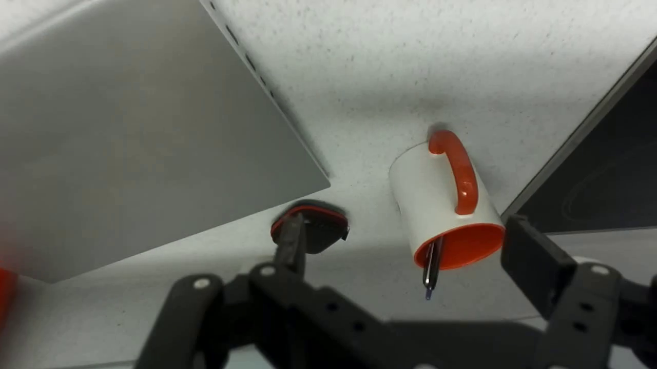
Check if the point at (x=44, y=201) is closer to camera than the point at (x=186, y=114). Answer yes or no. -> No
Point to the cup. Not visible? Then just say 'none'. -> (x=426, y=189)
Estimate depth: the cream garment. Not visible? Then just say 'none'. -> none
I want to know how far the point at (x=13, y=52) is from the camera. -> 8.5 inches
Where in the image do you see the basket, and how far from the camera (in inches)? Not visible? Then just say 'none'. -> none
